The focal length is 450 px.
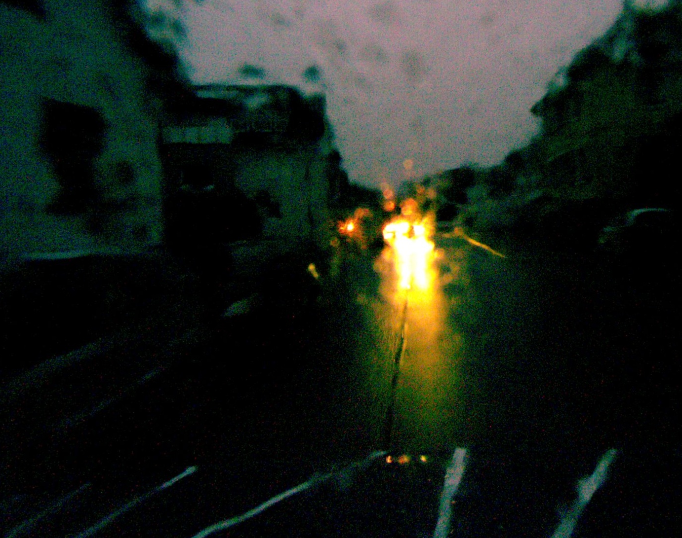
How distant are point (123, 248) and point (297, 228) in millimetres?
18284

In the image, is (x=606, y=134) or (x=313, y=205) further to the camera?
(x=313, y=205)

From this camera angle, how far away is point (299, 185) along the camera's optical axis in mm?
27279

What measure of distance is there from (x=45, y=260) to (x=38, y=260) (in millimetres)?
110

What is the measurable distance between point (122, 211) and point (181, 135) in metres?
19.2

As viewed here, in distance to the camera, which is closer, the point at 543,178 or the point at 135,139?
the point at 135,139

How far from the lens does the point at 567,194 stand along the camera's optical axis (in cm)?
2000

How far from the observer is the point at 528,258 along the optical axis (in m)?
14.5

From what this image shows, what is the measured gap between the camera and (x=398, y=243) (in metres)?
33.0

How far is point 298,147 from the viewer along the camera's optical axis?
26725 millimetres

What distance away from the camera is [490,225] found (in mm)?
36367

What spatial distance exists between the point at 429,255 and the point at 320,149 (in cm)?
1173

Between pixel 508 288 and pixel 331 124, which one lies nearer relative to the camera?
pixel 508 288

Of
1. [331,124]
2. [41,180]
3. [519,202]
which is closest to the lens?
[41,180]

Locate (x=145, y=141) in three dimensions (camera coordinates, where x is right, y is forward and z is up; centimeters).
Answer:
(-367, 1013, 258)

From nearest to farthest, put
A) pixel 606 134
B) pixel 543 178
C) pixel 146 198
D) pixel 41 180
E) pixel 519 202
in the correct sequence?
pixel 41 180
pixel 146 198
pixel 606 134
pixel 543 178
pixel 519 202

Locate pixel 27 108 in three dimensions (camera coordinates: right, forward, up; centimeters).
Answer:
(-413, 743, 228)

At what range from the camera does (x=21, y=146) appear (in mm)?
7362

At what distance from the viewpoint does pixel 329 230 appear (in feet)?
105

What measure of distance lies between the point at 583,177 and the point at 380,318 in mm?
13597

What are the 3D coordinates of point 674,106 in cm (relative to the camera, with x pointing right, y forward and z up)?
(1293, 1439, 625)

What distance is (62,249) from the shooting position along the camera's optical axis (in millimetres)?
8124

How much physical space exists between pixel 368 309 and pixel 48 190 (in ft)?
17.4
